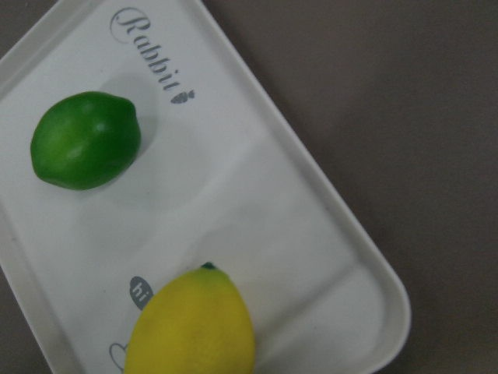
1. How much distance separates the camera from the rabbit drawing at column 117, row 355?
24.0 centimeters.
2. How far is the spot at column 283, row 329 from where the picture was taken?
21.0 centimeters.
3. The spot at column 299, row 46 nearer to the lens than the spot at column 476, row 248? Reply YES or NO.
NO.
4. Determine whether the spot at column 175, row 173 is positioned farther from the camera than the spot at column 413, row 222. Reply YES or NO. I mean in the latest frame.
YES.
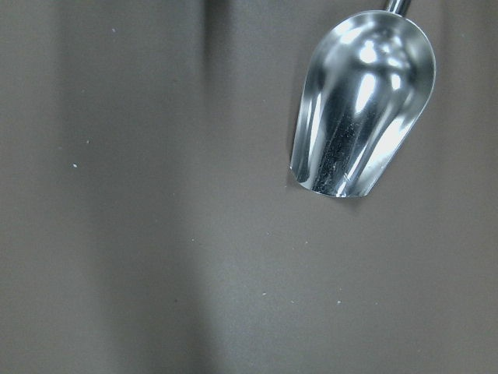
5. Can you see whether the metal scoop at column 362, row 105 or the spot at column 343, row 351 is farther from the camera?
The spot at column 343, row 351.
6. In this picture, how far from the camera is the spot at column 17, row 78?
30.2 centimeters.
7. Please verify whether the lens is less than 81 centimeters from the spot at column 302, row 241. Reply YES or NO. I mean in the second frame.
YES.
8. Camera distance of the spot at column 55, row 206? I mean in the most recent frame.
31.2 centimeters.
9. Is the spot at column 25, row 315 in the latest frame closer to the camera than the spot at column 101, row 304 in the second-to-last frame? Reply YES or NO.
NO.
